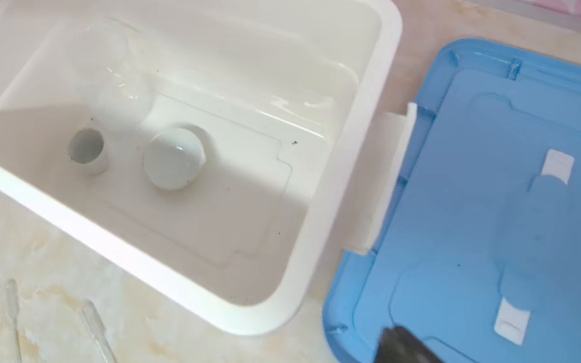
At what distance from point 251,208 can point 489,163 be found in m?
0.217

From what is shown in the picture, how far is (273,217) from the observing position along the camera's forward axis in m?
0.435

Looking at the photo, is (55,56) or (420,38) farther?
(420,38)

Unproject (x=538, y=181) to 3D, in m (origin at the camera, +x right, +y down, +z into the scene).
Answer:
(0.203, -0.006, 0.448)

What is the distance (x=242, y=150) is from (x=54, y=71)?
0.212 metres

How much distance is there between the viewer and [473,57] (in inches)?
19.58

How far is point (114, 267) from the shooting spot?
1.356ft

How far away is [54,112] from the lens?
1.344ft

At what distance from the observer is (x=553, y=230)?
0.433 m

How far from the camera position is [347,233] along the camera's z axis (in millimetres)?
278

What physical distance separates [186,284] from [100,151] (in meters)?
0.236

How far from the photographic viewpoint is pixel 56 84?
398 millimetres

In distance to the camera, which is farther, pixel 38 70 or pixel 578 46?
pixel 578 46

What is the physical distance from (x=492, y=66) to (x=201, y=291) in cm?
39.1

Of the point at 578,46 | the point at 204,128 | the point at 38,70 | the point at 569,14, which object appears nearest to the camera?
the point at 38,70

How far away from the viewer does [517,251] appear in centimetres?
42.6

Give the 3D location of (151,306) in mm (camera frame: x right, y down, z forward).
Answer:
(-131, 109, 402)

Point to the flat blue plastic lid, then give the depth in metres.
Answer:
[560, 253], 0.426 metres
